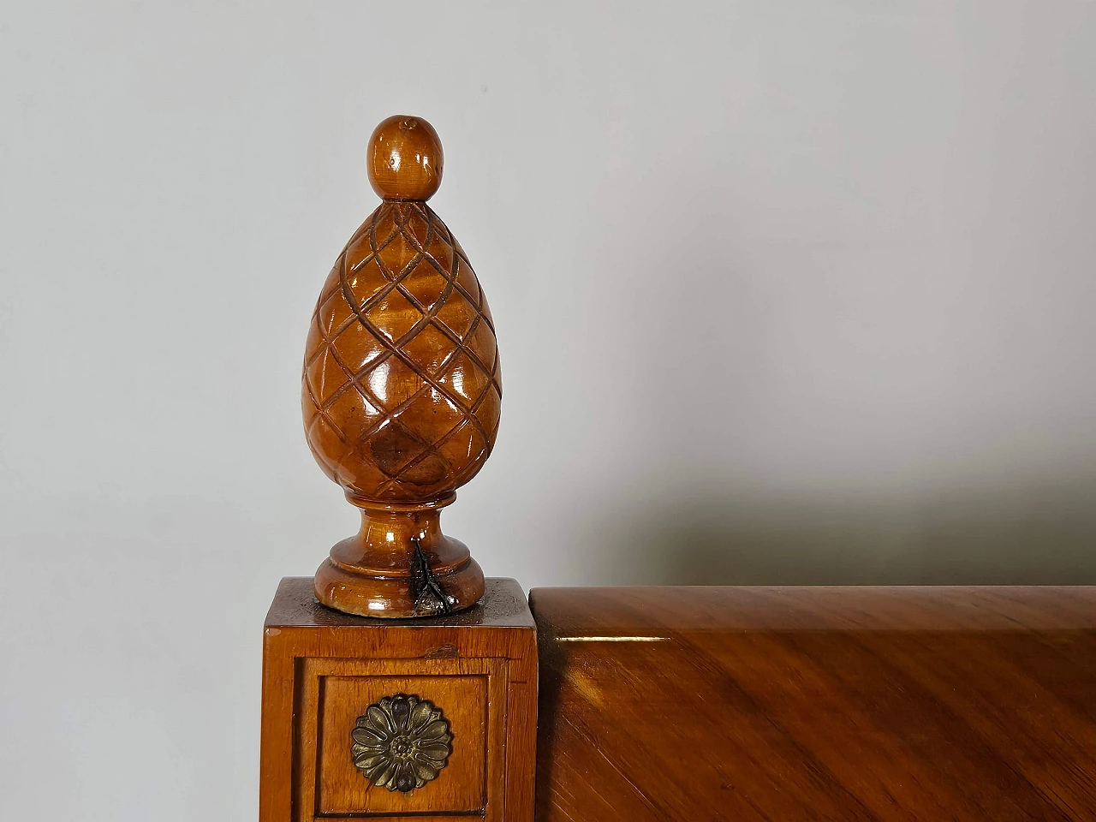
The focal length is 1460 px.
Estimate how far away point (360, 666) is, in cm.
43.8
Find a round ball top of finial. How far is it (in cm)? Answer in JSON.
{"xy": [406, 159], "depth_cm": 44.5}
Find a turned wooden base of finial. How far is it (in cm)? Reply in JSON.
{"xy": [399, 566], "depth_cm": 45.0}
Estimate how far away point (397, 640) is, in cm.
43.7
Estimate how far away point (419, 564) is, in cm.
45.2
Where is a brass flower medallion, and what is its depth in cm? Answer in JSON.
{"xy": [402, 742], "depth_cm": 44.0}
